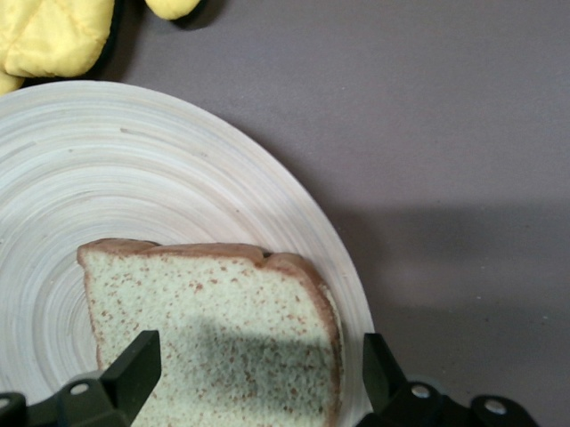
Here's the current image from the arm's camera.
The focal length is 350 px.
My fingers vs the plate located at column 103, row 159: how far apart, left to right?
89 millimetres to the left
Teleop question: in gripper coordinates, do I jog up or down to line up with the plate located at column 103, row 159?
up
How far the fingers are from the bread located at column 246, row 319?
~13 millimetres
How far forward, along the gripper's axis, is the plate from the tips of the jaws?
~33 millimetres
